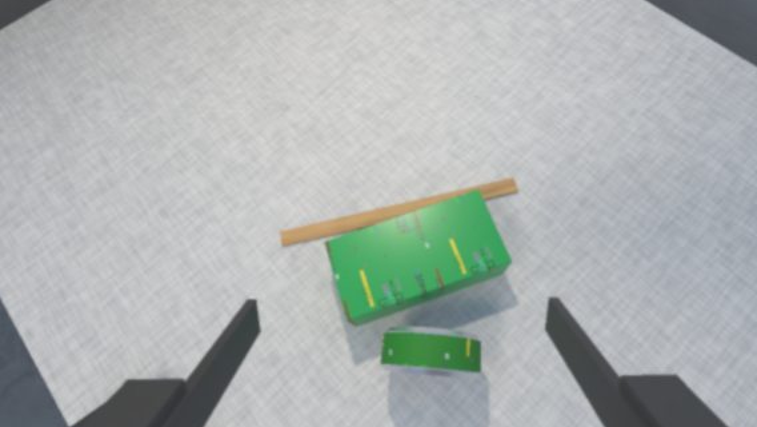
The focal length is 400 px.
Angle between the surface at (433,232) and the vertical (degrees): 90
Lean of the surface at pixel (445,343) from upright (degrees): 75
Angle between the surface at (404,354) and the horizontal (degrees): 30
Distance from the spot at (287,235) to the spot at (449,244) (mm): 180
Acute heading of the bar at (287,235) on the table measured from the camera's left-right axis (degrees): 11
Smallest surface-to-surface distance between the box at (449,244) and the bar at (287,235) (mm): 7
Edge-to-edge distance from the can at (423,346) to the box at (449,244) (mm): 18
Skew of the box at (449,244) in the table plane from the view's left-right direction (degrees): 18
